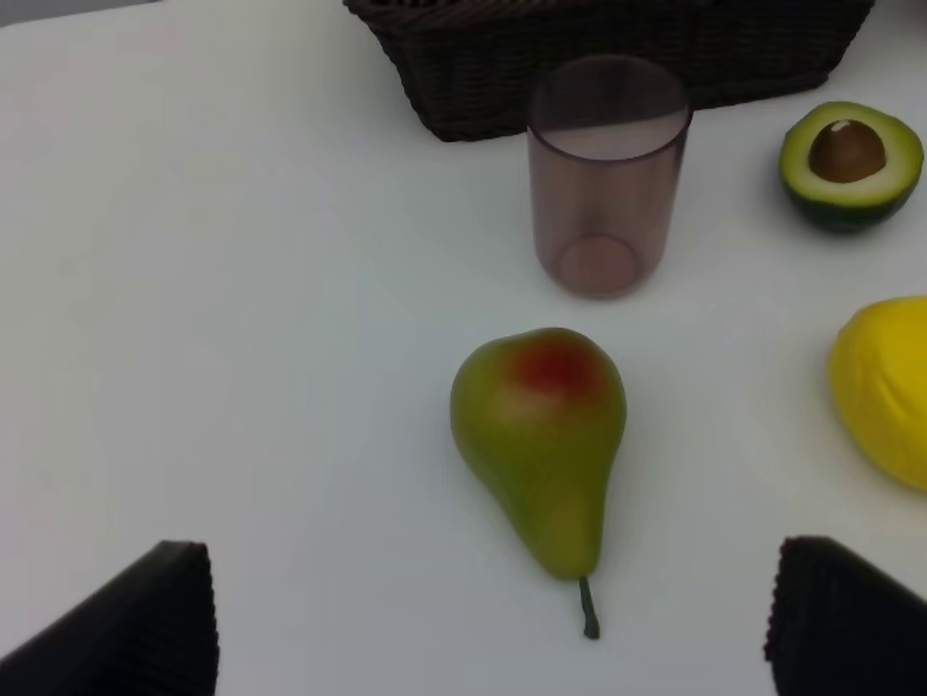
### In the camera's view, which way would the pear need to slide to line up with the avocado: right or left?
right

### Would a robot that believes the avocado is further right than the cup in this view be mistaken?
no

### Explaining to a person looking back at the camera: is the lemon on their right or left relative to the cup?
left

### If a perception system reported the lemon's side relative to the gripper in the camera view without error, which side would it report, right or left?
right

